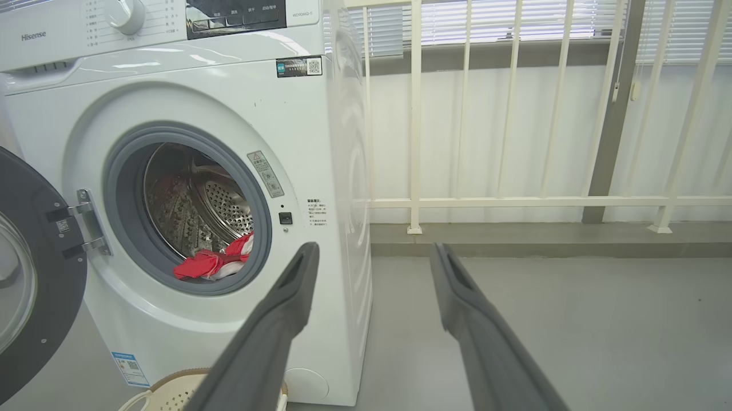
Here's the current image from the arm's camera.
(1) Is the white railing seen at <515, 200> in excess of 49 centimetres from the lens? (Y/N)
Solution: Y
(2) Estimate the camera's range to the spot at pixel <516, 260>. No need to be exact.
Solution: 115 centimetres
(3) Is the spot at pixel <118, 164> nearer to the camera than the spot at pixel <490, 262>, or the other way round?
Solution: the spot at pixel <118, 164>
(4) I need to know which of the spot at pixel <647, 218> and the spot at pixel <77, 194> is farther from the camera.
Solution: the spot at pixel <647, 218>
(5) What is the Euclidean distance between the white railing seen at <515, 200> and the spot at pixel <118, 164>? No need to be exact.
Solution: 130 centimetres
